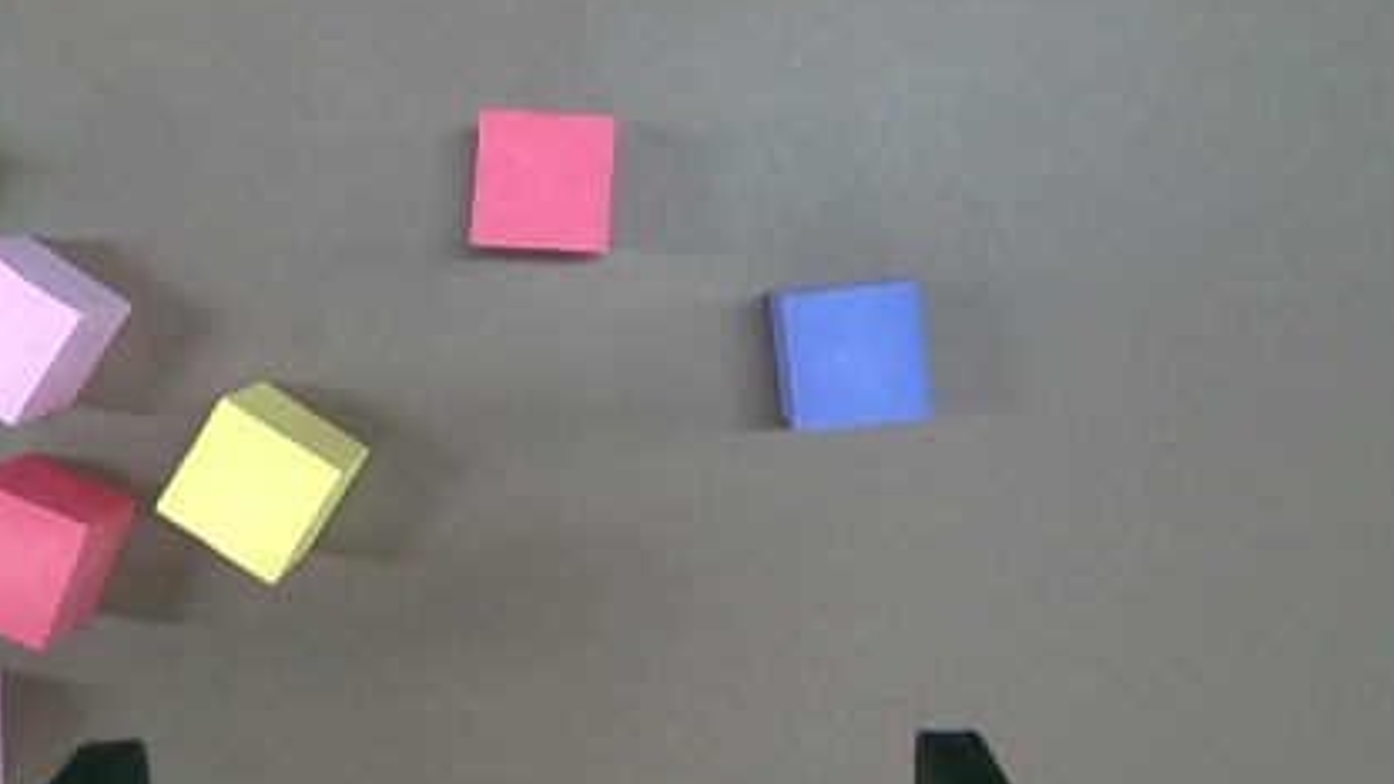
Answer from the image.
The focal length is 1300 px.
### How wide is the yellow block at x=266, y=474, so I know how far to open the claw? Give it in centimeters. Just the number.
6.6

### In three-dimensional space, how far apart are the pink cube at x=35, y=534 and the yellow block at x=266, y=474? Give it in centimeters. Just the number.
10.9

